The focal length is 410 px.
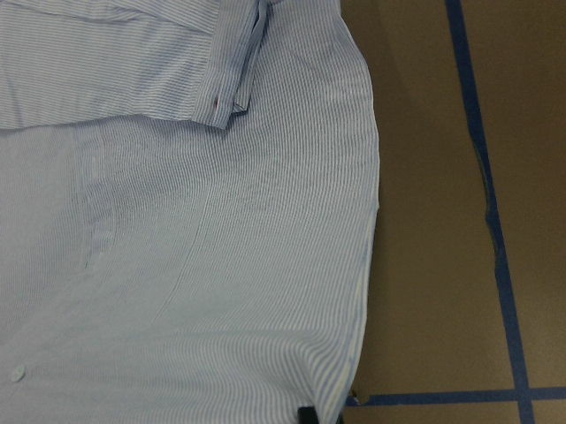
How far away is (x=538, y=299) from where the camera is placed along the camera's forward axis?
0.30m

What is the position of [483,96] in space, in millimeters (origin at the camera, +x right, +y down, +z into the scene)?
(140, -81, 288)

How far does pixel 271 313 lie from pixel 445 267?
14.3cm

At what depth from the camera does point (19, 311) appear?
39.9 cm

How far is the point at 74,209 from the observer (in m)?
0.41

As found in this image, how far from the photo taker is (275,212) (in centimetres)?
33.1

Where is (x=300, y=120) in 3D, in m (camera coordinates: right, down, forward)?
(0.013, -0.072, 0.325)

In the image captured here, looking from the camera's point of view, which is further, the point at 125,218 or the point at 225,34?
the point at 125,218

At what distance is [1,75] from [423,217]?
0.43m

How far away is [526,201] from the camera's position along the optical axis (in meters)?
0.29

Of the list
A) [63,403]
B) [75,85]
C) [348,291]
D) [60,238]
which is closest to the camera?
[348,291]

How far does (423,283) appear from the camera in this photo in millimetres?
322

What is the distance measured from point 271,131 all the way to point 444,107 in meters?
0.13

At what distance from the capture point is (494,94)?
0.29m

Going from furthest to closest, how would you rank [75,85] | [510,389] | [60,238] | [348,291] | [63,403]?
[60,238] → [75,85] → [510,389] → [63,403] → [348,291]

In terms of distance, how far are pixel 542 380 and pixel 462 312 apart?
76mm

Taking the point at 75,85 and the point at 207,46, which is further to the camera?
the point at 75,85

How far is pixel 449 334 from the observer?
1.057 ft

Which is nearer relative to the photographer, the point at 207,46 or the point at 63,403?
the point at 63,403

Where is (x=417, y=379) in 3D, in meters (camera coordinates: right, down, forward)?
(0.110, 0.139, 0.336)

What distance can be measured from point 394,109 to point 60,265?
0.35 m

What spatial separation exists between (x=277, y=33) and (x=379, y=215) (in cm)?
16.4

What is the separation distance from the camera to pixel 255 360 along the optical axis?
22.2 centimetres
